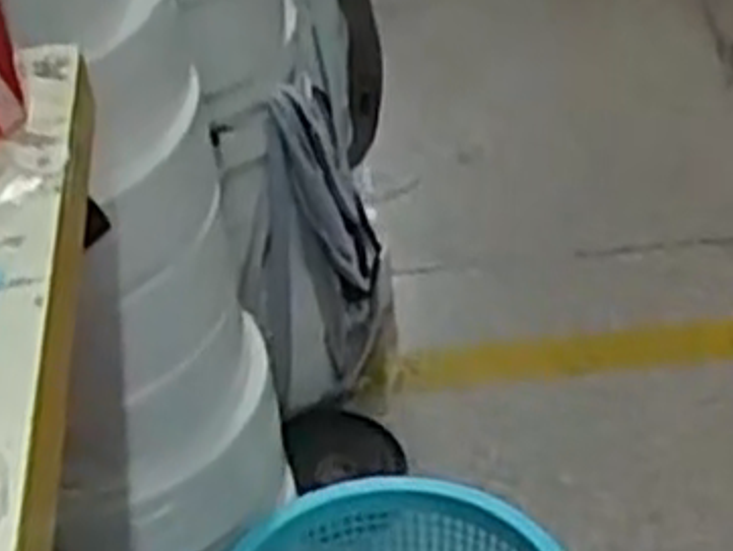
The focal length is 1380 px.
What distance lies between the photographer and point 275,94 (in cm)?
112.9

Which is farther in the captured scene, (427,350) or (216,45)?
(427,350)

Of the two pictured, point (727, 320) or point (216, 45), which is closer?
point (216, 45)

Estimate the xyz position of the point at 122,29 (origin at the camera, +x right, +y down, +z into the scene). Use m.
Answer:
(-0.138, -0.139, 0.782)

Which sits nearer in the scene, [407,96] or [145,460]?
[145,460]

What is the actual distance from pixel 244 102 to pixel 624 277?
0.543 metres

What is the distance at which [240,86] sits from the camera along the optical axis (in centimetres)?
109.9

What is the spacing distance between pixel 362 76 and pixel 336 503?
502 millimetres

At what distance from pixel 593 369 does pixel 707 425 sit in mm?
126

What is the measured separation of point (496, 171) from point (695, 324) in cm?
31.8

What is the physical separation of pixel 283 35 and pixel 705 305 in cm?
56.1

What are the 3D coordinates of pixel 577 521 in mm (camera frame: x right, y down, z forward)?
(192, 224, 1261)

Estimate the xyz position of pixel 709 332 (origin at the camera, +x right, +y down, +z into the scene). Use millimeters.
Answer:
(348, 58, 1411)

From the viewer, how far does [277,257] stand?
1245 millimetres

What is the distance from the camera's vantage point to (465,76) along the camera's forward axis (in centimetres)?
166.2

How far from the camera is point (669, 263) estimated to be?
150.1cm

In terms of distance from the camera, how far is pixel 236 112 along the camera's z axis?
43.89 inches

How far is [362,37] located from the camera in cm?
133.4

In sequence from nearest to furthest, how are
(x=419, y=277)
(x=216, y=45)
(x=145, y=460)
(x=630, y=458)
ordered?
1. (x=145, y=460)
2. (x=216, y=45)
3. (x=630, y=458)
4. (x=419, y=277)

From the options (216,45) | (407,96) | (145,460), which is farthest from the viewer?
(407,96)

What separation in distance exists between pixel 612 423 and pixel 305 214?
386 millimetres

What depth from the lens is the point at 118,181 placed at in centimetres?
78.4

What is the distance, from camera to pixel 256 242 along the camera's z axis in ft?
4.040
